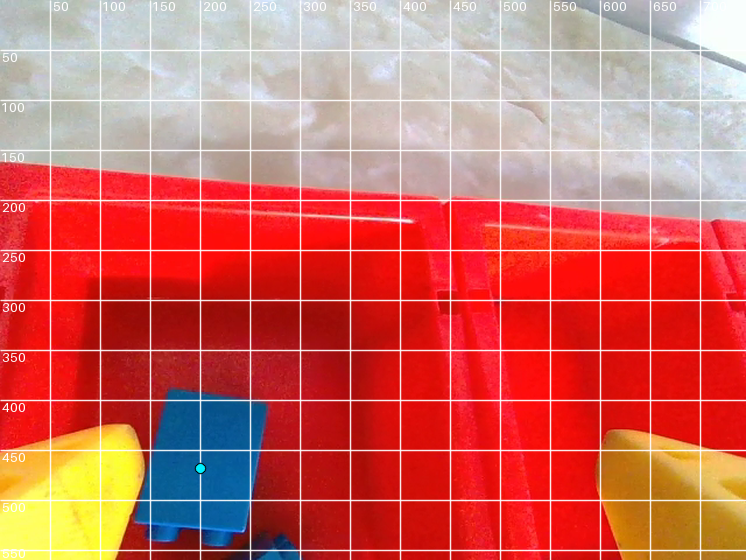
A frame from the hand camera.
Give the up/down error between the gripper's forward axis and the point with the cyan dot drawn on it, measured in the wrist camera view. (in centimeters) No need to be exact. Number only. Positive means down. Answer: 4
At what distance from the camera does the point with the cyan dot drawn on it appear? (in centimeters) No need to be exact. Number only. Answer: 14
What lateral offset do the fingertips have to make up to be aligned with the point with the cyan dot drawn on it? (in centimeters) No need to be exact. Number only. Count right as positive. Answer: -5
